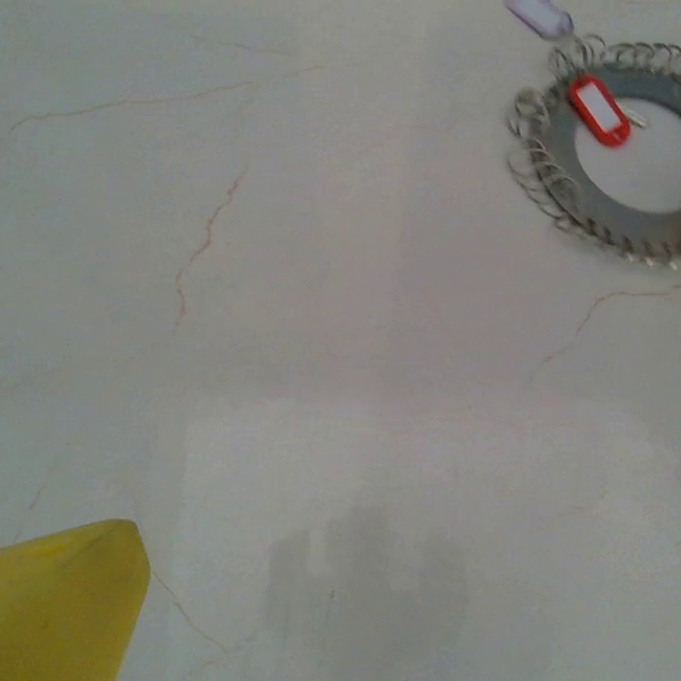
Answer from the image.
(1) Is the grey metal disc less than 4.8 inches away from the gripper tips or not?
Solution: No.
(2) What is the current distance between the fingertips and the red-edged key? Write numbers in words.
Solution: Thirteen inches.
